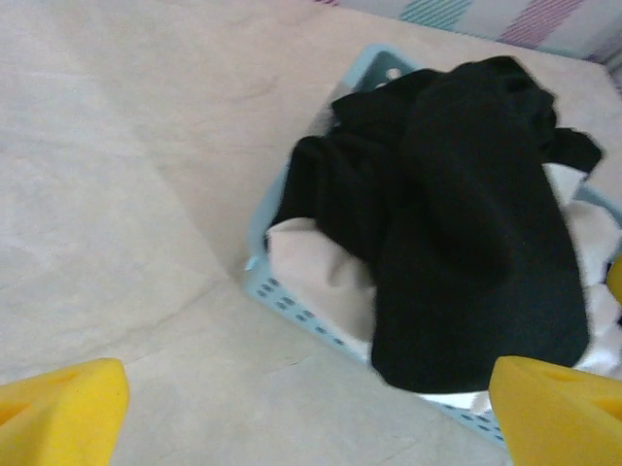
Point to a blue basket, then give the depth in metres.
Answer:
(260, 283), 0.227 metres

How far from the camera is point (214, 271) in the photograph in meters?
0.26

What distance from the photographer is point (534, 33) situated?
0.55m

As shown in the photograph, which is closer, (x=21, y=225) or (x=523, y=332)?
(x=523, y=332)

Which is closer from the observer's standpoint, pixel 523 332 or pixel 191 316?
pixel 523 332

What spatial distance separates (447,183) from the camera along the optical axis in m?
0.14

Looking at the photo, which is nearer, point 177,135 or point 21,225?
point 21,225

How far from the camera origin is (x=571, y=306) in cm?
13.9

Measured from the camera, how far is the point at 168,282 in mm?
247

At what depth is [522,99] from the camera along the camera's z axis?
0.589ft

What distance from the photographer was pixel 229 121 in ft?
1.03

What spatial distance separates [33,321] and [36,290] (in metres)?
0.02

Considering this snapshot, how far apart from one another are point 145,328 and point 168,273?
3.7 centimetres

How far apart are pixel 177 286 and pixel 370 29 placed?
360mm

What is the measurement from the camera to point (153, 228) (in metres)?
0.26

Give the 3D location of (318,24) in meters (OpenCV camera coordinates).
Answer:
(0.014, -0.223, 0.403)

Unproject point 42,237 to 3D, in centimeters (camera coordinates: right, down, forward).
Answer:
(-16.1, 0.2, 23.2)

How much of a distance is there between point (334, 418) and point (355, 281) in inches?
5.20
